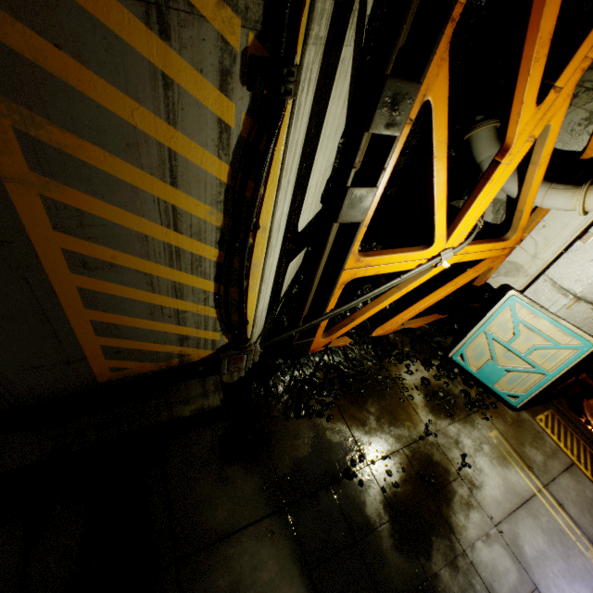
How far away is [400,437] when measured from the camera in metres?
5.39

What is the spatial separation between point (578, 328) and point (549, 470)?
107 inches

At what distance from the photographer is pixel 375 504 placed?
14.9ft

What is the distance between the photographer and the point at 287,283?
5793mm

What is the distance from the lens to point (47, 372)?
3.50 m

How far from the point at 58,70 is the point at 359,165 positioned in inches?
107

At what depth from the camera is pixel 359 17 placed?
10.4ft

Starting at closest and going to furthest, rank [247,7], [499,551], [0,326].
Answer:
[247,7] < [0,326] < [499,551]

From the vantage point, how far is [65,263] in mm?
2672

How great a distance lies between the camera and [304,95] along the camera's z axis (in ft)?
8.51

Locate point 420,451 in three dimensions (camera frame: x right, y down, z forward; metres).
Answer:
(2.21, 2.77, 5.29)

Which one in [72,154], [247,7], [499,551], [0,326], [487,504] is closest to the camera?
[247,7]

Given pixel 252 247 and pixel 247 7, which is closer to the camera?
pixel 247 7

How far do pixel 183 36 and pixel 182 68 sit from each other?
0.17m

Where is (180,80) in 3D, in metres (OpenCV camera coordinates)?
(-0.82, -1.52, 2.08)

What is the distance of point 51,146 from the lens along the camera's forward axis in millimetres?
2057

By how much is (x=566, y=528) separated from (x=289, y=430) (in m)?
4.84

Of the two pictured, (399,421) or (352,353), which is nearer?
(399,421)

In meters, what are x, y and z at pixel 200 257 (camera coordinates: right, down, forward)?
(-1.04, -0.43, 3.22)

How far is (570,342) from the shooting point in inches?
216

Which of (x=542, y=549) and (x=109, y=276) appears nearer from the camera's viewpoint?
(x=109, y=276)

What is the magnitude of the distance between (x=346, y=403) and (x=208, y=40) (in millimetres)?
5467

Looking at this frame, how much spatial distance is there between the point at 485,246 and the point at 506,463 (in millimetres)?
4104
